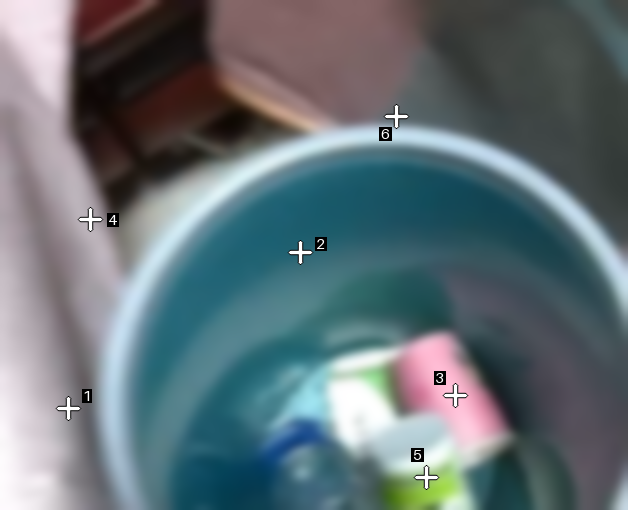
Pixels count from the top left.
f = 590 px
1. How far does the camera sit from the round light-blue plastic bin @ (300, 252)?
The round light-blue plastic bin @ (300, 252) lies at roughly 0.337 meters from the camera.
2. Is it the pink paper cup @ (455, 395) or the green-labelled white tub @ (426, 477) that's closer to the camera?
Checking the pink paper cup @ (455, 395) against the green-labelled white tub @ (426, 477), the one with less depth is the green-labelled white tub.
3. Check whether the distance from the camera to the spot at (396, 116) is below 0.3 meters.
No.
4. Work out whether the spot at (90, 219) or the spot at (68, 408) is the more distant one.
Of the spot at (90, 219) and the spot at (68, 408), the one sitting further away is the spot at (90, 219).
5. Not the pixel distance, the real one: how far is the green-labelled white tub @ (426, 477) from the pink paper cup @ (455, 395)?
distance from the green-labelled white tub @ (426, 477) to the pink paper cup @ (455, 395) is roughly 0.081 meters
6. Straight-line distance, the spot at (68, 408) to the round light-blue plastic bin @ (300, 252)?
The straight-line distance between the spot at (68, 408) and the round light-blue plastic bin @ (300, 252) is 0.169 meters.
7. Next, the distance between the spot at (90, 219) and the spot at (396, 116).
Going straight from the spot at (90, 219) to the spot at (396, 116) covers 0.203 meters.
